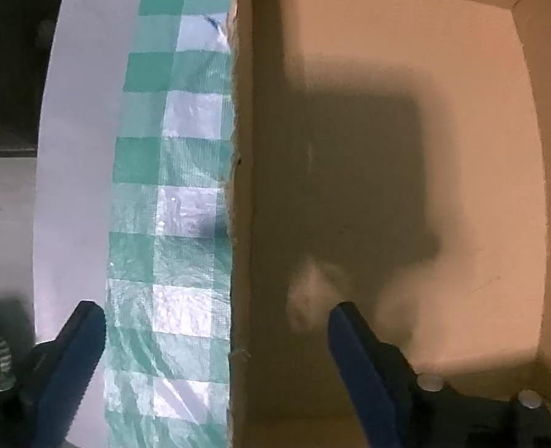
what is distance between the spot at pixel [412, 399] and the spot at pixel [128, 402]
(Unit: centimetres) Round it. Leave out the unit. 20
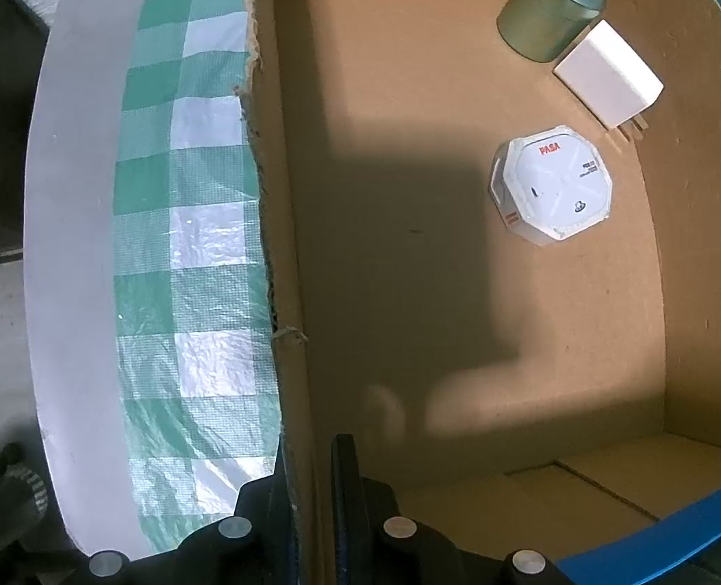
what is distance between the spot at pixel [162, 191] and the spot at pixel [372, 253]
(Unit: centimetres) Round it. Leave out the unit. 10
